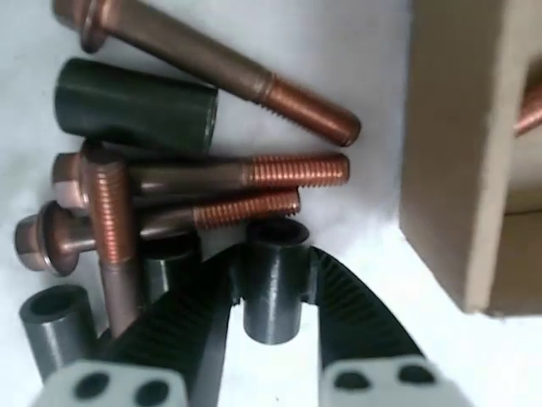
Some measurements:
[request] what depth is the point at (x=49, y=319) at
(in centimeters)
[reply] 10.7 cm.
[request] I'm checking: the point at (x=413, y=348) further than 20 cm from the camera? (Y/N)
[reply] N.
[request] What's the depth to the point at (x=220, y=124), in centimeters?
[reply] 10.6 cm.
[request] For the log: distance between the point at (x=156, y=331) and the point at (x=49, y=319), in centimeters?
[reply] 4.0 cm.
